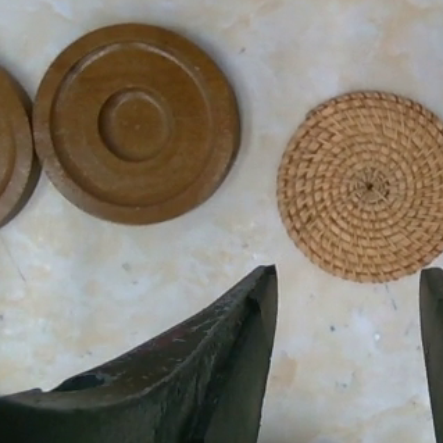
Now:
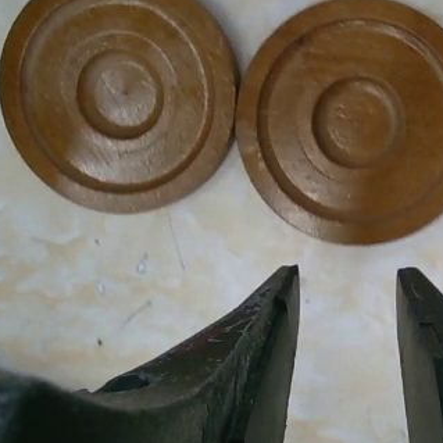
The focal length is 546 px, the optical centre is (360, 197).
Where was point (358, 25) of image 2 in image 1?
[116, 48]
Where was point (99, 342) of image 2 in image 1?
out of view
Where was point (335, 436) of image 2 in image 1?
hidden
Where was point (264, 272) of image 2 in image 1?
[93, 266]
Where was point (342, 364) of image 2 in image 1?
hidden
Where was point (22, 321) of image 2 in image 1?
out of view
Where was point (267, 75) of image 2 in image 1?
[52, 103]
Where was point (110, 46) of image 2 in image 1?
out of view
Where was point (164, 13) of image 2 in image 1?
out of view
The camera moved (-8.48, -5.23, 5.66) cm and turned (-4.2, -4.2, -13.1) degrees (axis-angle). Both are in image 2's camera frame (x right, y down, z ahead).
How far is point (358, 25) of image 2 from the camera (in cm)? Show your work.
Same point in image 1: (116, 48)
Lens distortion: small
Without the rotation = (116, 48) rotated by (4.2, 4.2, 13.1) degrees = (201, -38)
Parallax in x = 201 - 358 = -157 px
Pixels from centre = 201 - 360 = -159 px
Depth = (focal length * move right - pixels from centre * move ahead) / parallax = (546 * (-8.48) - (-159) * 5.66) / (-157) = (-4630.08 - (-899.94)) / (-157) = -3730.14 / (-157) = 23.8 cm
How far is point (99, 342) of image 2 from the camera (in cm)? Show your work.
Same point in image 1: out of view, so can't triangulate
Estimated depth ≈ 27.0 cm
